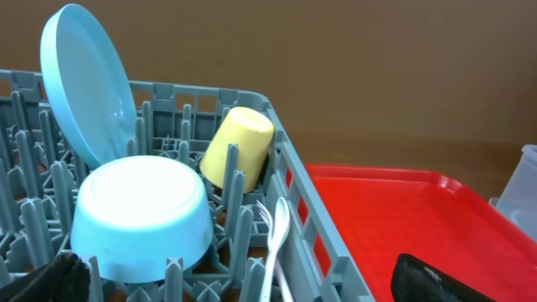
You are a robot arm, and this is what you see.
1. Along the line the hand is pointing, how far ahead of the fingertips does the pale blue bowl at pixel 143,224 lie (cm)?
The pale blue bowl at pixel 143,224 is 10.7 centimetres ahead.
2. Along the line the hand is pointing, how far ahead of the fingertips does the red tray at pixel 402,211 lie (cm)?
The red tray is 28.3 centimetres ahead.
3. Along the line the hand is pointing, how far ahead of the fingertips does the light blue plate at pixel 86,83 lie (cm)?
The light blue plate at pixel 86,83 is 28.5 centimetres ahead.
